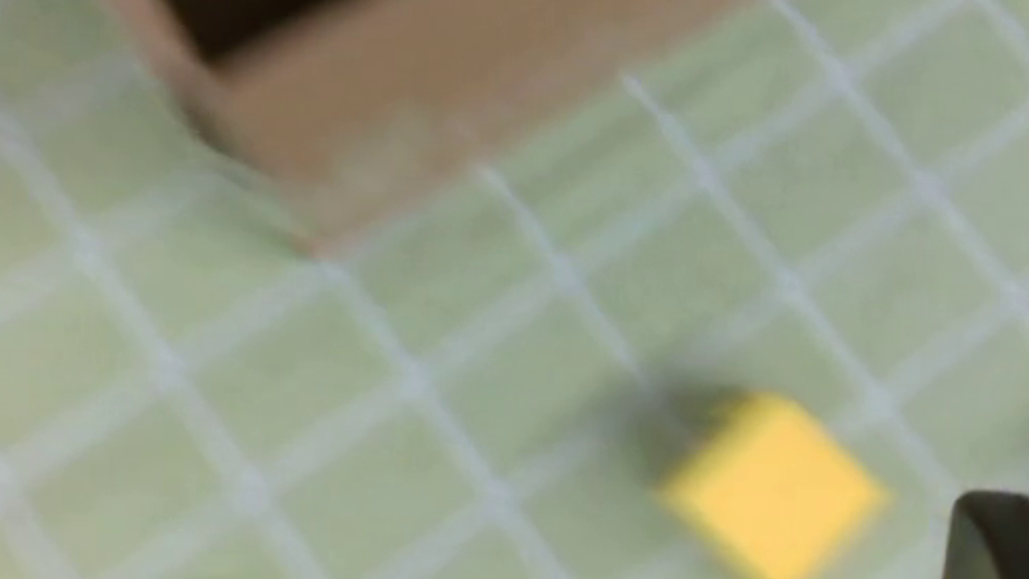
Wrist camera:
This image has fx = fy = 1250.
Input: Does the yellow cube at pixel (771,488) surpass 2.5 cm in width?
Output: yep
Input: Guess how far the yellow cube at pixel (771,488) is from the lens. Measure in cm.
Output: 30.0 cm
